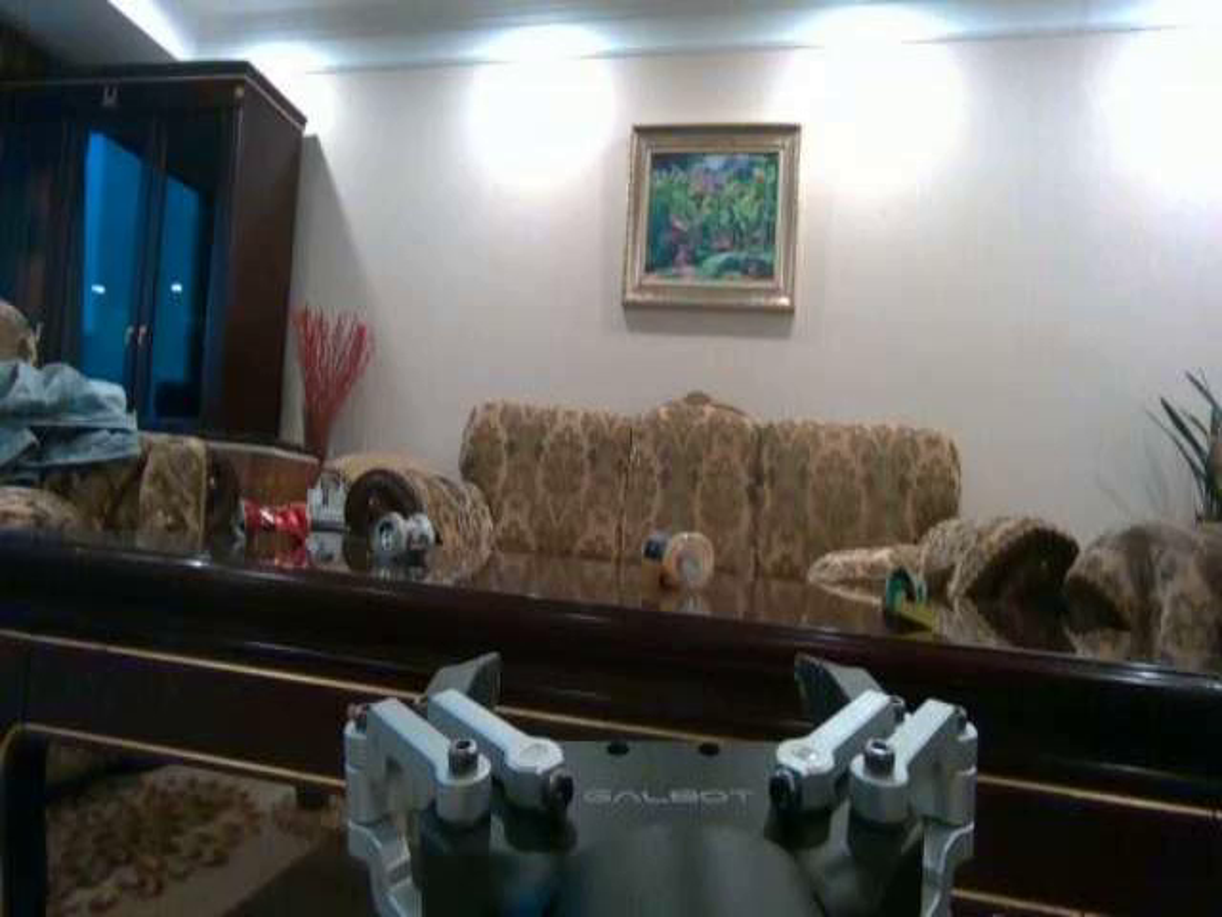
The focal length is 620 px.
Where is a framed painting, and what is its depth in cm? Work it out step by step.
Pixel: (711, 186)
Edges: (628, 212), (794, 218)
Size in the image = √((794 − 628)² + (218 − 212)²) = 166 px
Real size ≈ 74.6 cm
Depth = focal length × real size / size in the image = 620 × 74.6 / 166 = 278.6 cm
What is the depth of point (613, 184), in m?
2.898
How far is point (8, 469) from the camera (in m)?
1.419
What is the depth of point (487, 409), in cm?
265.3
